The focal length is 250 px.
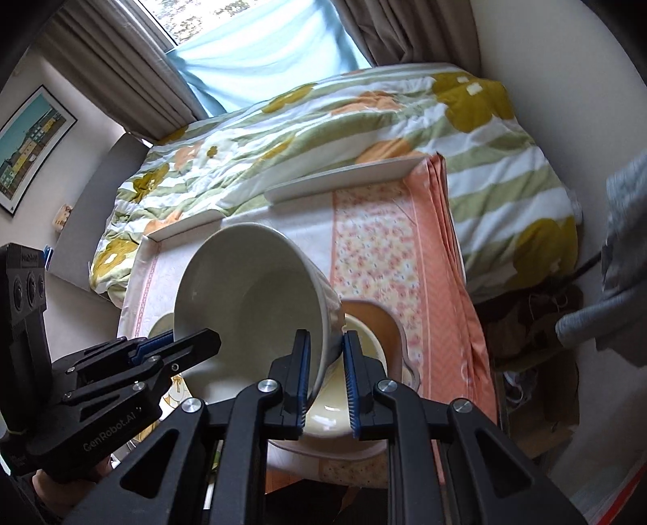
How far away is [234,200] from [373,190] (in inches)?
19.07

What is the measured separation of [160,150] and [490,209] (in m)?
1.547

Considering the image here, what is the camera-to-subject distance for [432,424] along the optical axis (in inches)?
2.37

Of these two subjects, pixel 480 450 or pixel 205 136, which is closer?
pixel 480 450

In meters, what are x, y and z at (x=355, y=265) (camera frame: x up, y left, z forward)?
(0.010, -0.037, 0.283)

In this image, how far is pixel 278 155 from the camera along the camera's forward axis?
24.08 inches

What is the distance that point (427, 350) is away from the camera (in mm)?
216

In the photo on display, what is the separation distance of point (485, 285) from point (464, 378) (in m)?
0.336

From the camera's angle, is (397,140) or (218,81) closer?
(397,140)

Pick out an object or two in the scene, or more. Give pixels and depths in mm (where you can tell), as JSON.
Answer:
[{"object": "bowl", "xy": [251, 299], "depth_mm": 159}, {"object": "cream dish", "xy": [364, 339]}, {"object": "orange floral cloth", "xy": [387, 258], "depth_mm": 272}, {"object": "window", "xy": [195, 15]}]

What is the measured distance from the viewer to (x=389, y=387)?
0.072m

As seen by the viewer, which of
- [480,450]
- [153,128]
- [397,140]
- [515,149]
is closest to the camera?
[480,450]

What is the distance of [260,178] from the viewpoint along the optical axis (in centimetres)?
62.9

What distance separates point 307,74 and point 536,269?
134.3 centimetres

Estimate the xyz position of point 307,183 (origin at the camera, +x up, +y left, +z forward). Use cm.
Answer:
(13.0, 2.3, 33.4)

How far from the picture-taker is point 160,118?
101.5 centimetres

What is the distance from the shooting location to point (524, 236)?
13.82 inches

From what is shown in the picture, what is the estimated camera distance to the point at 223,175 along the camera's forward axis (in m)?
0.781
